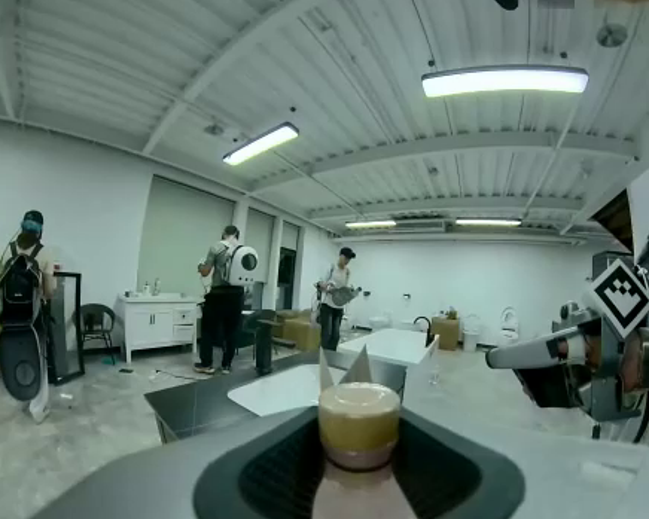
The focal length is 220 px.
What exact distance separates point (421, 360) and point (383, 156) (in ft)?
7.573

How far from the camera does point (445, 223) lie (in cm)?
450.8

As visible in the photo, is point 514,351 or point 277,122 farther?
point 277,122

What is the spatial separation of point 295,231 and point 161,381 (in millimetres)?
4203

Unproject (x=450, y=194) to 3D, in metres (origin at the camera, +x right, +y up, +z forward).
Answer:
(2.123, 1.195, 3.500)

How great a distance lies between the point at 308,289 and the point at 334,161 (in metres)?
3.117

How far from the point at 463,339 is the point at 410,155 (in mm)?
3739

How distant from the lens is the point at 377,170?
10.516 feet

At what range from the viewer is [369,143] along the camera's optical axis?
2.638m

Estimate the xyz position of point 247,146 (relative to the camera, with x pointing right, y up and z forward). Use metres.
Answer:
(-0.853, 1.255, 2.385)

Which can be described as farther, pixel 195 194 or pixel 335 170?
pixel 195 194

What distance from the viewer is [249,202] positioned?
428.9 centimetres

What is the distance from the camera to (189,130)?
2.508 metres

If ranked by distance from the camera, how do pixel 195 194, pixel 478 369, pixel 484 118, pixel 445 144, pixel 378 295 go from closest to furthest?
pixel 484 118 < pixel 445 144 < pixel 478 369 < pixel 195 194 < pixel 378 295

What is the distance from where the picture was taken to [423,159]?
2.740 m

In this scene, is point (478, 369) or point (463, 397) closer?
point (463, 397)

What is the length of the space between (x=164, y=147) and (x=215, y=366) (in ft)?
9.954

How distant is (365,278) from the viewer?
552.3 centimetres

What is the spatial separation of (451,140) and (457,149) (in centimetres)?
13.1

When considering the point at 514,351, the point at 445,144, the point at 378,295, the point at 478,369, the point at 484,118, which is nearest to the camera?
the point at 514,351

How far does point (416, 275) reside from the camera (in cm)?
489.0

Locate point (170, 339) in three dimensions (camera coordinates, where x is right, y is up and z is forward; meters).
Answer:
(-2.057, -0.980, 2.583)

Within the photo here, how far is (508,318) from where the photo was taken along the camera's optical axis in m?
3.627
